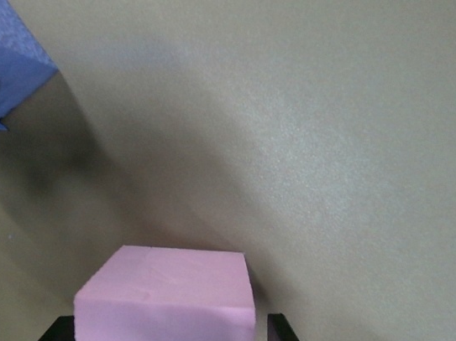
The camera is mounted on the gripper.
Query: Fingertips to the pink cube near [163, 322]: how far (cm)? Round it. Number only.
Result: 6
